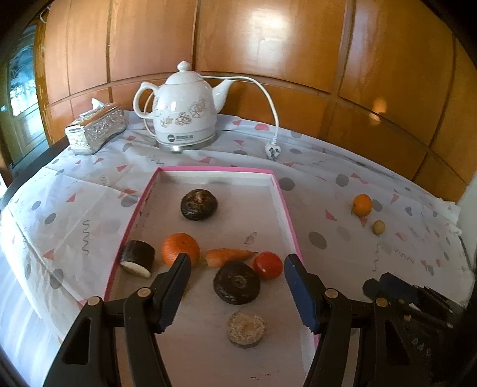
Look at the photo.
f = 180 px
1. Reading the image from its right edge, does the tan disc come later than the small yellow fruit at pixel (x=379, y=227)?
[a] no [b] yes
b
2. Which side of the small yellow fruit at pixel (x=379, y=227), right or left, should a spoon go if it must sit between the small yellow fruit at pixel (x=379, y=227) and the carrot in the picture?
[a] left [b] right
a
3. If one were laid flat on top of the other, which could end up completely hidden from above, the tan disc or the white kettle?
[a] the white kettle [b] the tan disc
b
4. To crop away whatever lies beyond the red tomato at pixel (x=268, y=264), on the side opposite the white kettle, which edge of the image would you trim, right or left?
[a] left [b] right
b
